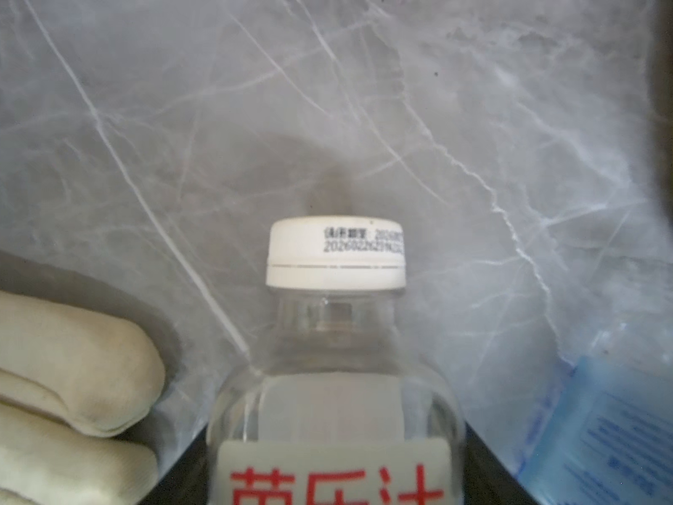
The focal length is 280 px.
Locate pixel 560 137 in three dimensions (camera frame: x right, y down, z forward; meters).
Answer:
(0.093, -0.045, 0.117)

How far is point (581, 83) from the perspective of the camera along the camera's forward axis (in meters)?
0.119

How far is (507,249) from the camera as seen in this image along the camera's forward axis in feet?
0.378

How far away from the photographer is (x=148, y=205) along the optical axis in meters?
0.110

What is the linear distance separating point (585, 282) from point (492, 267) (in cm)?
3.9

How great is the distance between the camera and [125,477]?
0.095m

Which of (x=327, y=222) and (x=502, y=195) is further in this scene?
(x=502, y=195)

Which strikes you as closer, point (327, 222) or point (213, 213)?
point (327, 222)

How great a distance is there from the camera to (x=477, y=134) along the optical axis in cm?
11.6

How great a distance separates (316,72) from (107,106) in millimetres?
84

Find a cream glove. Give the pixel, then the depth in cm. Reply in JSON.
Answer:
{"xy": [42, 358], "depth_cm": 9.3}

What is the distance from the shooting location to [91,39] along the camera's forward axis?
112 mm

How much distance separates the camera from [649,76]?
0.393ft

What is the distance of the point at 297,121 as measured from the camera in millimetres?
114

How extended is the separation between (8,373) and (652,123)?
26.2 centimetres

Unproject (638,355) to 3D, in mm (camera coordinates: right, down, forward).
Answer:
(123, 39, 116)

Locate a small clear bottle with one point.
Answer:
(335, 420)

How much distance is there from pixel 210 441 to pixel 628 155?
0.590 ft
